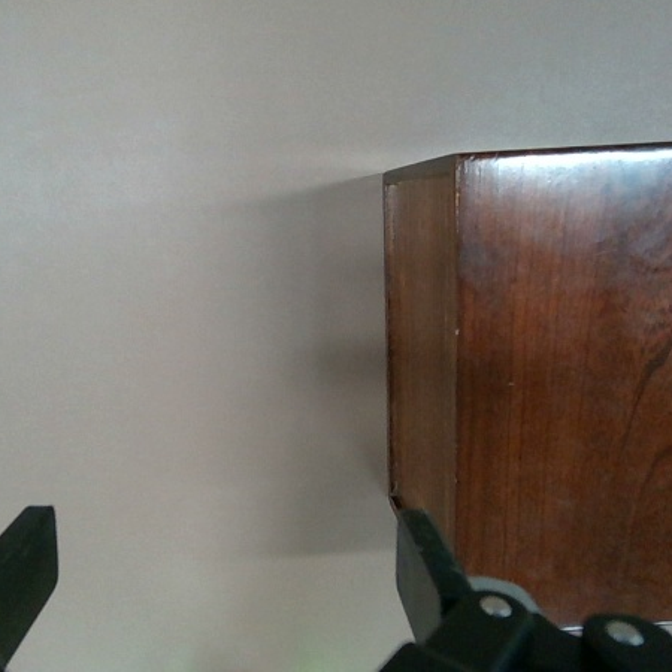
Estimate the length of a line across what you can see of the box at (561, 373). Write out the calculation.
Physical size ~ 33.6 cm
Edges: (558, 151), (566, 621)
Size in the image = sqrt((566 - 558)**2 + (621 - 151)**2) = 470 px
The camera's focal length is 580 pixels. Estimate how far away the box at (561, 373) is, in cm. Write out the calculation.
Depth = focal length * physical size / size in the image = 580 * 33.6 / 470 = 41.5 cm
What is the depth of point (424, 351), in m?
0.458
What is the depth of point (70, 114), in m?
0.555
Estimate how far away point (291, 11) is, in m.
0.539
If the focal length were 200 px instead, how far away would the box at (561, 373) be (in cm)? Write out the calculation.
Depth = focal length * physical size / size in the image = 200 * 33.6 / 470 = 14.3 cm
